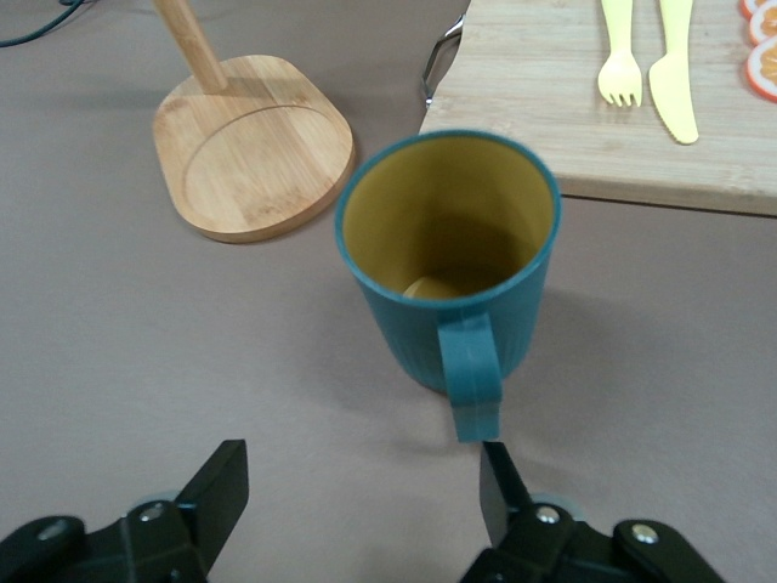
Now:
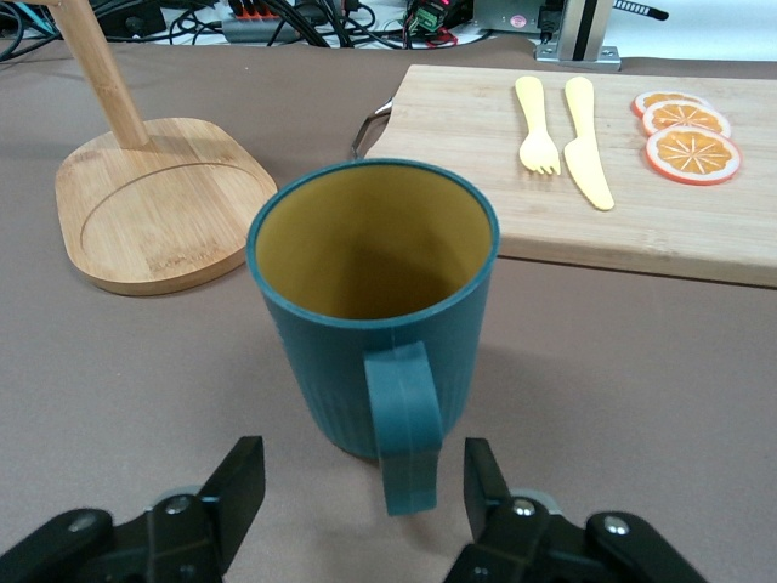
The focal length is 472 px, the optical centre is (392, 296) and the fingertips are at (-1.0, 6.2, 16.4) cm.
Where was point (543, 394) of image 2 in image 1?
[603, 337]
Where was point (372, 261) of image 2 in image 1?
[444, 218]
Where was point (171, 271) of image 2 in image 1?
[263, 221]
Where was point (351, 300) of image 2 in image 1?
[426, 254]
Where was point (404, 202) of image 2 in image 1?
[474, 166]
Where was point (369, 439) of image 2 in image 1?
[442, 380]
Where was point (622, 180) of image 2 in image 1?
[712, 105]
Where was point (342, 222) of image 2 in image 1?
[416, 188]
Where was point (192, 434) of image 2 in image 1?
[294, 366]
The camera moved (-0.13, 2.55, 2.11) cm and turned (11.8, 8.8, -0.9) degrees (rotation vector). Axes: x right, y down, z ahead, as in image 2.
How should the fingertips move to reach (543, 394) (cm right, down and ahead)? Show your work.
In image 1: (603, 337)
Lens distortion: small
Corrected for the turn = (603, 337) rotated by (-11.8, -8.8, 0.9) degrees = (526, 436)
Shift in y = 436 - 394 = 42 px
Pixels from centre = 436 - 296 = 140 px
Depth = (focal length * move down - pixels from centre * move ahead) / shift = (472 * 2.55 - 140 * 2.11) / 42 = (1203.6 - 295.4) / 42 = 908.2 / 42 = 21.6 cm
Right of the camera = (x - centre x) * depth / focal length = (543 - 392) * 21.6 / 472 = 6.9 cm
Down from the camera = (y - centre y) * depth / focal length = (394 - 296) * 21.6 / 472 = 4.5 cm
Offset = (right, down, depth) - fingertips = (6.9, 4.5, 21.6) - (-1.0, 6.2, 16.4) = (7.9, -1.7, 5.2) cm
Between the fingers? no
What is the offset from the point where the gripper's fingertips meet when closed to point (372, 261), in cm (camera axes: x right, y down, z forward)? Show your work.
In image 1: (444, 218)
Lens distortion: small
Corrected for the turn = (444, 218) rotated by (-11.8, -8.8, 0.9) degrees = (371, 316)
Shift in y = 316 - 261 = 55 px
Pixels from centre = 316 - 296 = 20 px
Depth = (focal length * move down - pixels from centre * move ahead) / shift = (472 * 2.55 - 20 * 2.11) / 55 = (1203.6 - 42.2) / 55 = 1161.4 / 55 = 21.1 cm
Right of the camera = (x - centre x) * depth / focal length = (372 - 392) * 21.1 / 472 = -0.9 cm
Down from the camera = (y - centre y) * depth / focal length = (261 - 296) * 21.1 / 472 = -1.6 cm
Offset = (right, down, depth) - fingertips = (-0.9, -1.6, 21.1) - (-1.0, 6.2, 16.4) = (0.1, -7.8, 4.7) cm
Between the fingers? no
